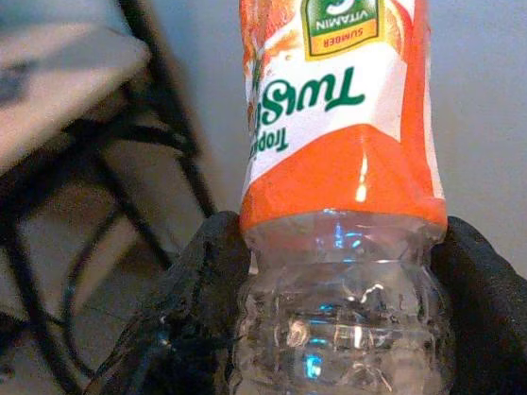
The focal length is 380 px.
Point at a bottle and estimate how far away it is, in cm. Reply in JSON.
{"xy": [345, 347], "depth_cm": 6.6}
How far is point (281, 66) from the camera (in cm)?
8.7
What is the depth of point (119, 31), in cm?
47.5
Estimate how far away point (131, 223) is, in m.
0.864
